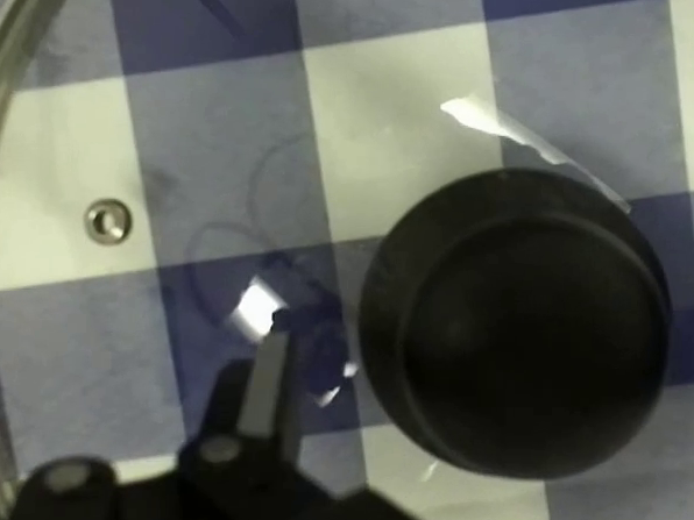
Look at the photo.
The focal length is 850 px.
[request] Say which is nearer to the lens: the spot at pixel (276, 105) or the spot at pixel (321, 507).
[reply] The spot at pixel (321, 507)
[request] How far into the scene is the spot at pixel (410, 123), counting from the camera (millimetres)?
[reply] 194 mm
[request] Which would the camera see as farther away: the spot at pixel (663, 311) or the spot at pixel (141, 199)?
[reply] The spot at pixel (141, 199)
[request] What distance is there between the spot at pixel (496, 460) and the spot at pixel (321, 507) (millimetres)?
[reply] 51 mm
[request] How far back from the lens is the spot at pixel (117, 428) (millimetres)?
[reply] 204 mm
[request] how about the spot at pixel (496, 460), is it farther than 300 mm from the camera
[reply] No
